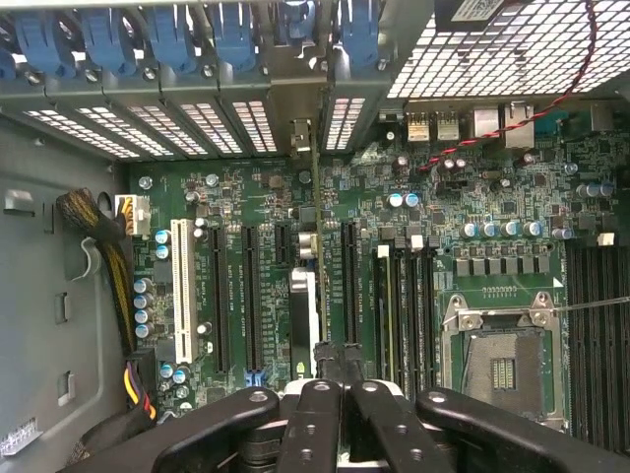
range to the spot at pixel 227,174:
24.3 cm
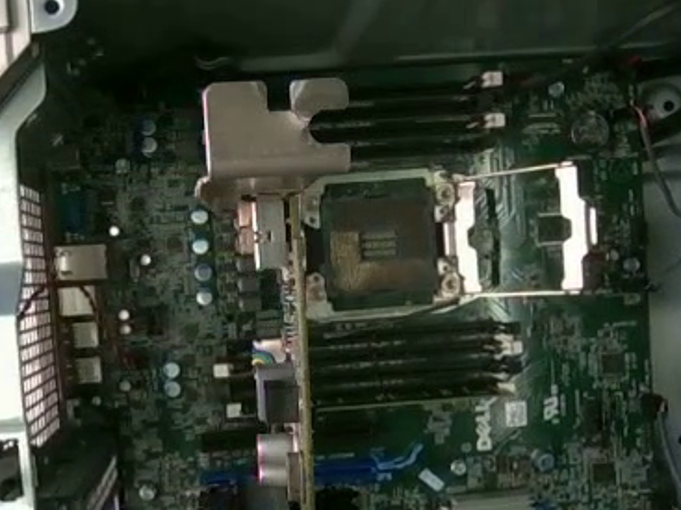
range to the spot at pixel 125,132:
36.8 cm
